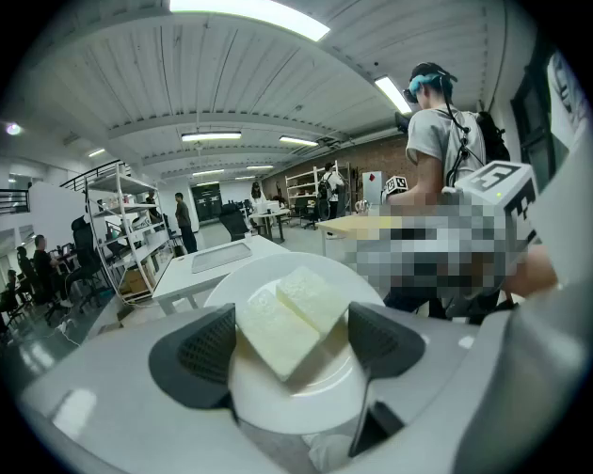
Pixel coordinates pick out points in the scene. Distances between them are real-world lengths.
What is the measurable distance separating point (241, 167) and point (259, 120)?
10.329 feet

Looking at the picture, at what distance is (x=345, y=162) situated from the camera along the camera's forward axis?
3.724 m

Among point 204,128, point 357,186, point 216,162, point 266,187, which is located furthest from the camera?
point 266,187

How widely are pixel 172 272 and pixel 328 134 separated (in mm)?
3904

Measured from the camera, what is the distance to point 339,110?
2.133 meters

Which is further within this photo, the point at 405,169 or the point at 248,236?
the point at 405,169

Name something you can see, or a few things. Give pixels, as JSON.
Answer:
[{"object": "plate", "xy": [296, 401]}, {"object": "food", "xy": [290, 317]}]

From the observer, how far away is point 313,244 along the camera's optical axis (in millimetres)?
2702

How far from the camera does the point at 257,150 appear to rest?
3732 mm

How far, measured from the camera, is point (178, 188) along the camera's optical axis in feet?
13.995

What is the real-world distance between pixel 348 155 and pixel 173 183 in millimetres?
6090

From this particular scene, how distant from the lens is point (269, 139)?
3.338 m

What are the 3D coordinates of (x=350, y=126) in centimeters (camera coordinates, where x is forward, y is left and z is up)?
(282.2, -132.1, 269.2)

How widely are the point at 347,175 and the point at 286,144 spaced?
204.6 cm

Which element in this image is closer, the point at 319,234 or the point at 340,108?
the point at 340,108

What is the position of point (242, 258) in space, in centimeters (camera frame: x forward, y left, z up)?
(72.3, 28.8, -11.3)

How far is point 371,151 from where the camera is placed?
307.3cm

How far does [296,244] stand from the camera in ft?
9.207
